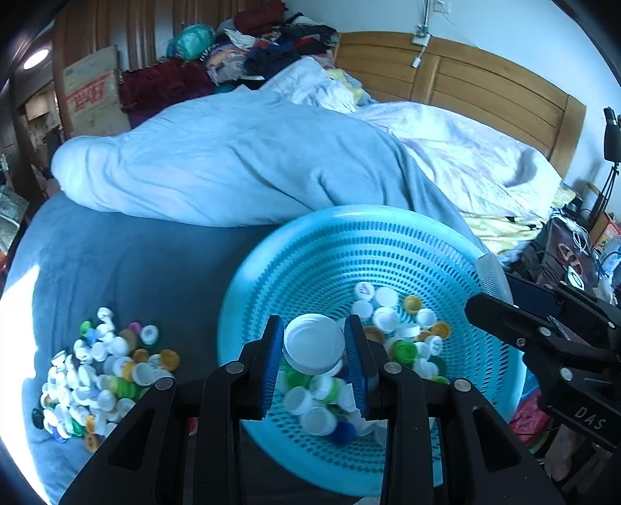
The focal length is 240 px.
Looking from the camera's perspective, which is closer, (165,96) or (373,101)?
(373,101)

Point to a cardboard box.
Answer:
(93,88)

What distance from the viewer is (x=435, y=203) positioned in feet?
1.29

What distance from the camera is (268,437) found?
15.0cm

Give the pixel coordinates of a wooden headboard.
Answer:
[484,78]

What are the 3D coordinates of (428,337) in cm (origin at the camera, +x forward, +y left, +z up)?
(29.8, -16.6, -10.5)

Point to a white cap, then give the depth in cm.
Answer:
(314, 341), 11.5 cm

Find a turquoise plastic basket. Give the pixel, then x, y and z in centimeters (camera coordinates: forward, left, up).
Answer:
[330,237], at (33.9, -2.8, 3.7)

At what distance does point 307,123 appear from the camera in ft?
1.84

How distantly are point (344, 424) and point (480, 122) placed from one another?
3.698 ft

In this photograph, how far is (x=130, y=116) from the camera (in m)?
0.93

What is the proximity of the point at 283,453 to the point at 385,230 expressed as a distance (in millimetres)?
313

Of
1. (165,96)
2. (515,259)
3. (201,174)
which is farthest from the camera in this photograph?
(165,96)

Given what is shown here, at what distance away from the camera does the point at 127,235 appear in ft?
1.49

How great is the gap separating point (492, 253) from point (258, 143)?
1.908ft

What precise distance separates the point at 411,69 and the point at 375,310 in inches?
46.62

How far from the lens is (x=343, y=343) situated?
0.12 meters

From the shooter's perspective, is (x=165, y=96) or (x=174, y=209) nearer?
(x=174, y=209)

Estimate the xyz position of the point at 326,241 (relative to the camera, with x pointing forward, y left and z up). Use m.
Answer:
(0.338, -0.022, 0.032)

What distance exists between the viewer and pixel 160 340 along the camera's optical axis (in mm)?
299

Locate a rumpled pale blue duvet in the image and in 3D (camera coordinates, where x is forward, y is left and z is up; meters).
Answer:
(233,163), at (0.528, 0.191, 0.244)

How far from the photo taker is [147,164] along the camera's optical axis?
22.56 inches
